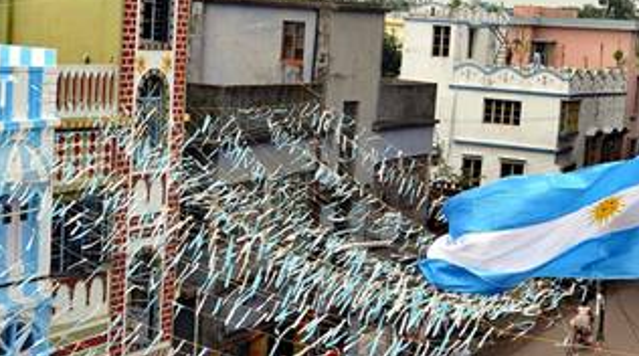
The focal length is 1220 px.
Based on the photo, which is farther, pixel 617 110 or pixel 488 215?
pixel 617 110

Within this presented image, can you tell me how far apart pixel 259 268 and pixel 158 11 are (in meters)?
4.49

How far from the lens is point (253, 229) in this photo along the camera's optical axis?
20.0 meters

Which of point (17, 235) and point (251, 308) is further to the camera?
point (251, 308)

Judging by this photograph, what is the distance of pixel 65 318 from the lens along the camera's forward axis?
16946 mm

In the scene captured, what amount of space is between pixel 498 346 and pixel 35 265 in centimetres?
1736

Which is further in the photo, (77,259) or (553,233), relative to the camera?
(77,259)

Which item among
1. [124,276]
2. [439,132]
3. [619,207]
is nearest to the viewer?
[619,207]

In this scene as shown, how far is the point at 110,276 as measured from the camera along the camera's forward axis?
58.8 ft

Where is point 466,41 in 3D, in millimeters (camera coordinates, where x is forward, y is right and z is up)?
(40710, 4768, 4464)

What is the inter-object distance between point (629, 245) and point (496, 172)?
105 feet

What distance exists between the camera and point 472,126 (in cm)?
3898

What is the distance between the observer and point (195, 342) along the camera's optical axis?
19819 millimetres

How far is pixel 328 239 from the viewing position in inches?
867

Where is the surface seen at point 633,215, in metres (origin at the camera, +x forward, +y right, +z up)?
(7.16, 1.79, -0.22)

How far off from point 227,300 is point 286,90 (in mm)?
4398

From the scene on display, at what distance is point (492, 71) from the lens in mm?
38617

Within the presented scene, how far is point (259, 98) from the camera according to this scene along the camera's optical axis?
2153 cm

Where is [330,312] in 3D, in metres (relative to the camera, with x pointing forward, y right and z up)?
(22.86, 0.20, -2.52)

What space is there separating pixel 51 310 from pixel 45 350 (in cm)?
64

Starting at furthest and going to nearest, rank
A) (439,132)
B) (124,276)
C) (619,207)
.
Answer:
(439,132) > (124,276) > (619,207)

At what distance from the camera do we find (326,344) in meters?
23.5

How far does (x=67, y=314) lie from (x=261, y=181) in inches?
205
